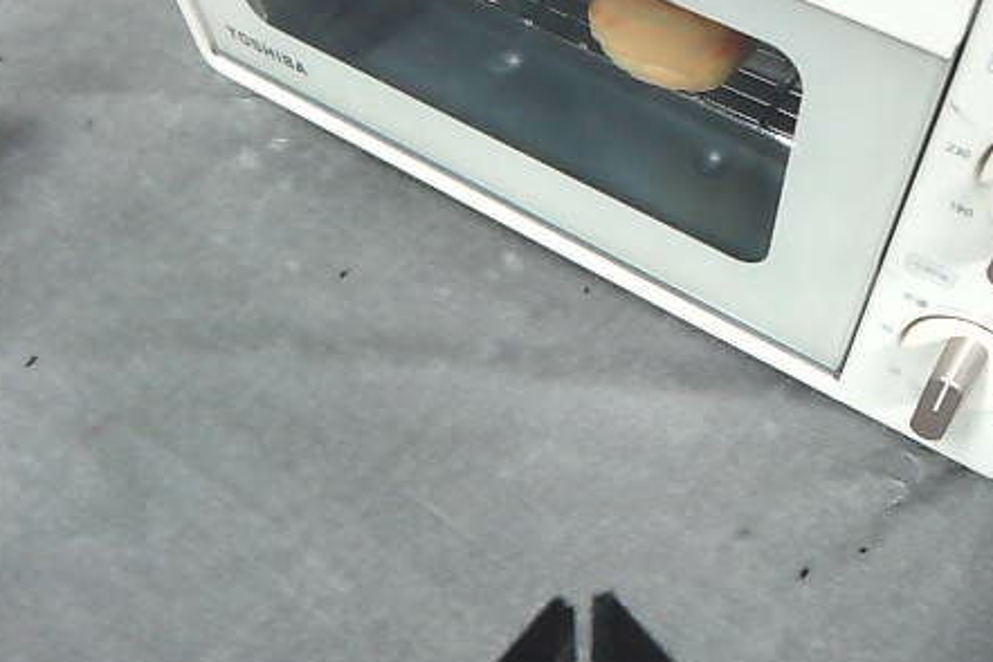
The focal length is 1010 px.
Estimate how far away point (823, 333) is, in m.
0.330
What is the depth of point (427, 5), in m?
0.443
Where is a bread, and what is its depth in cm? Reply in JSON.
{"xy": [663, 41], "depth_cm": 31.7}
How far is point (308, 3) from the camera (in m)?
0.409
